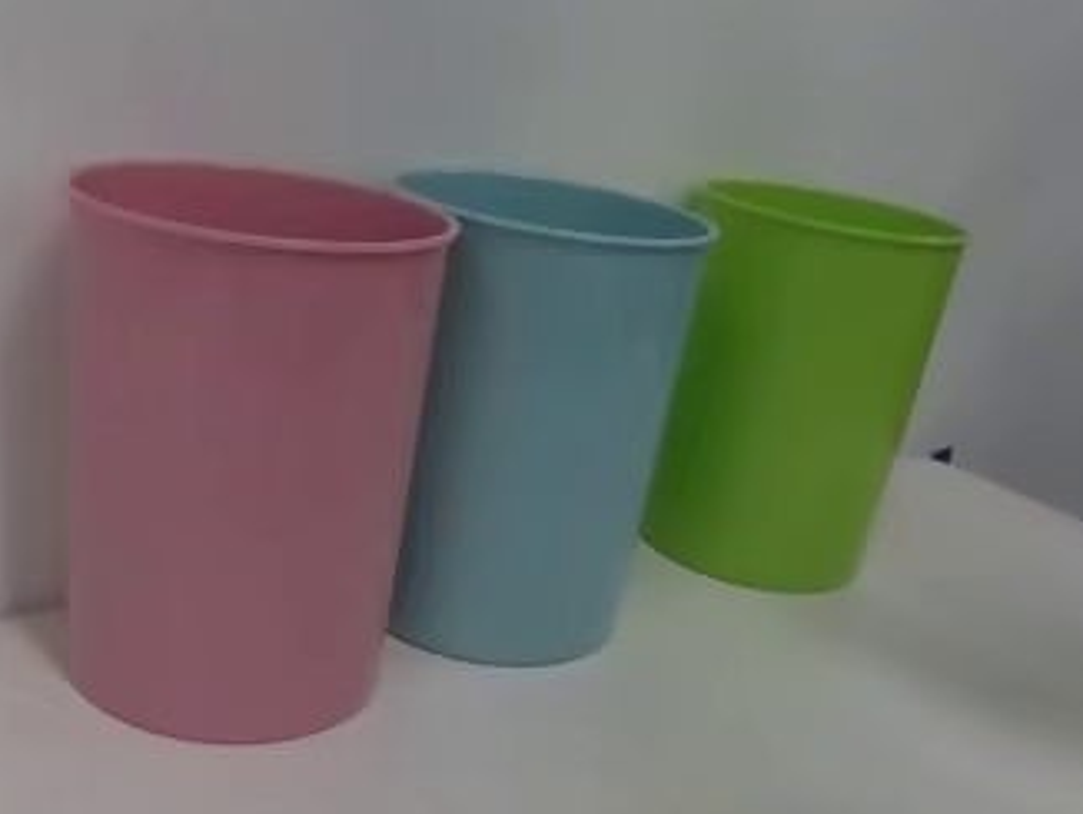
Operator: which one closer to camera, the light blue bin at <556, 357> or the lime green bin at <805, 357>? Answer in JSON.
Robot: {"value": "light blue bin"}
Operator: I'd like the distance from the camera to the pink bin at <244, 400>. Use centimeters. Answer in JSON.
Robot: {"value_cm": 47.8}
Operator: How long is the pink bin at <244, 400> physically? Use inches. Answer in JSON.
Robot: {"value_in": 10.0}
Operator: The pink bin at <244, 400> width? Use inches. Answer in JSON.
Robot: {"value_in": 5.3}
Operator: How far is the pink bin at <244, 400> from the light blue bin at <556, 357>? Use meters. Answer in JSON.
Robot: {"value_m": 0.158}
